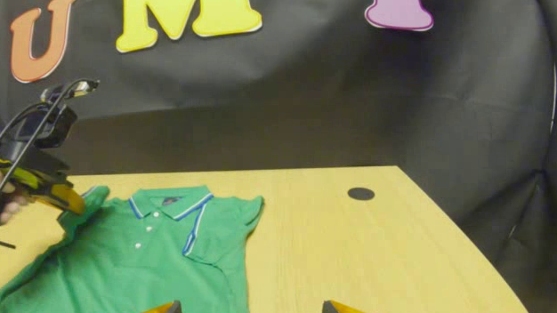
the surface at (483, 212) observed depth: 58.5 cm
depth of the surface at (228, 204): 49.8 cm
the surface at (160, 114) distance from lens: 59.9 cm
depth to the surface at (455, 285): 29.0 cm
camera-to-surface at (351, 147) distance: 64.1 cm
